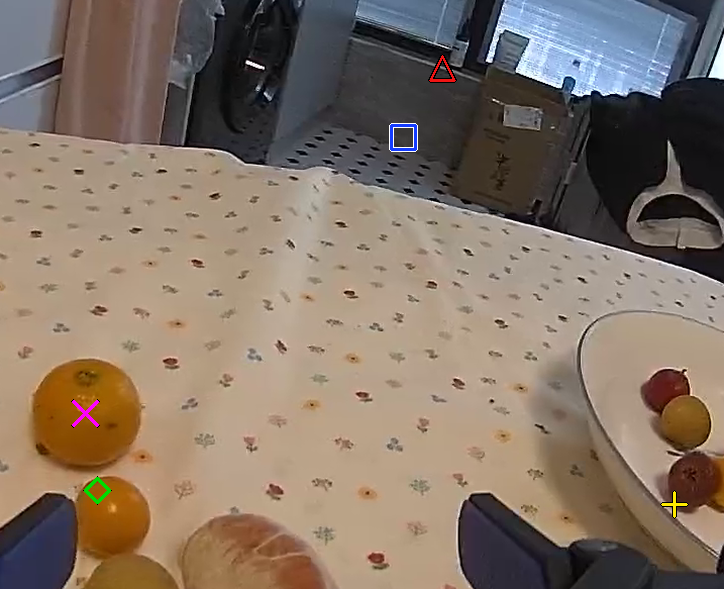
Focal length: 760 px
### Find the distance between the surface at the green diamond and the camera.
22.2 cm

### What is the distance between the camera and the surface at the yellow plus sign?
32.3 cm

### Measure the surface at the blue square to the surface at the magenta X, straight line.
271.7 cm

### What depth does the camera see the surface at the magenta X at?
24.0 cm

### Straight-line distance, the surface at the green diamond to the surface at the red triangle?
268.4 cm

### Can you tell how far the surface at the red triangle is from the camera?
271.8 cm

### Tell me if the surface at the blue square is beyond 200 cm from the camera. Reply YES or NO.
YES

